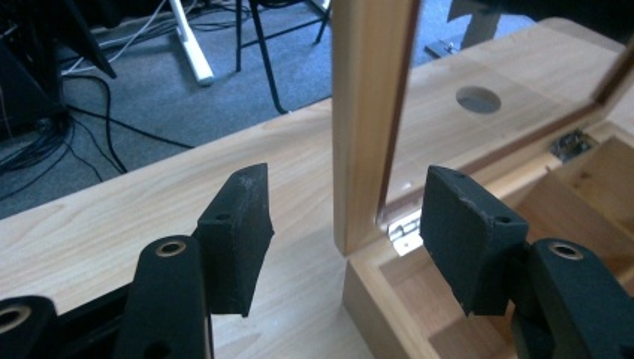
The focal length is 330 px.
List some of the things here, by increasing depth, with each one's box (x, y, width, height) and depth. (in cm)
1. wooden box: [333, 19, 301, 339], 12.0 cm
2. white metal leg: [170, 0, 44, 85], 139.2 cm

